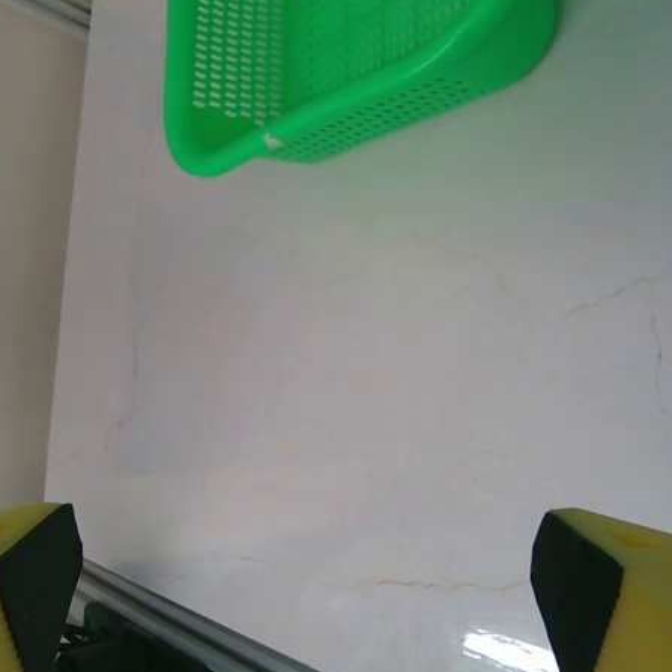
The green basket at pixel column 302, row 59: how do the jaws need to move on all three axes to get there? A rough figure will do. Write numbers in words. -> left: zero inches; up: two inches; forward: sixteen inches
